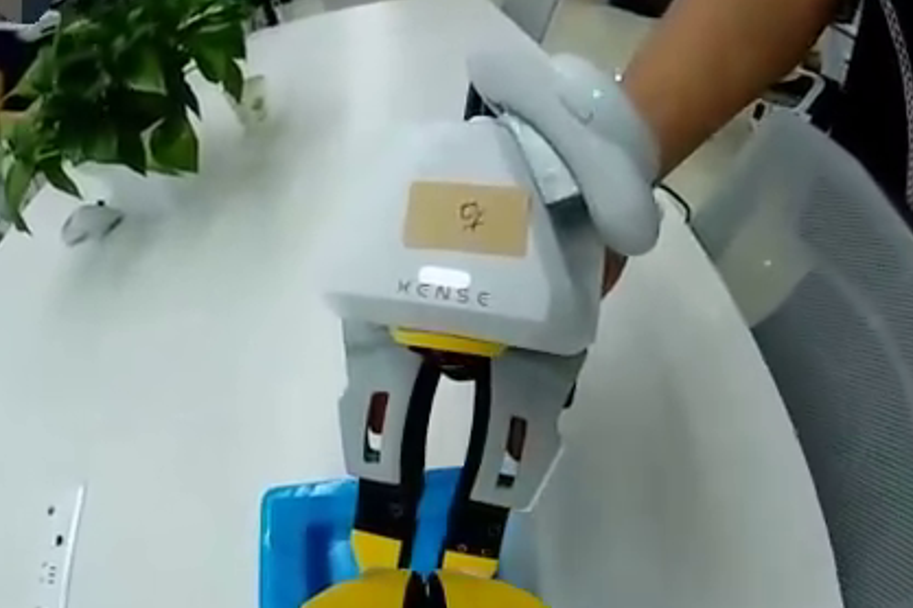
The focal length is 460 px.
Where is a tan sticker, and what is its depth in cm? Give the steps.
Position in the image: (452, 217)
Edges: (405, 212), (529, 223)
Size in pixels = sqrt((529 - 405)**2 + (223 - 212)**2) = 124 px
Physical size ~ 2.6 cm
Distance = focal length * physical size / size in pixels = 460 * 2.6 / 124 = 9.6 cm
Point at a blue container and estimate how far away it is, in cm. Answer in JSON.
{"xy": [307, 519], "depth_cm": 26.4}
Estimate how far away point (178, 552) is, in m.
0.273
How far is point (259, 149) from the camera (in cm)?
59.6
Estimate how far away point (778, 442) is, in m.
0.258
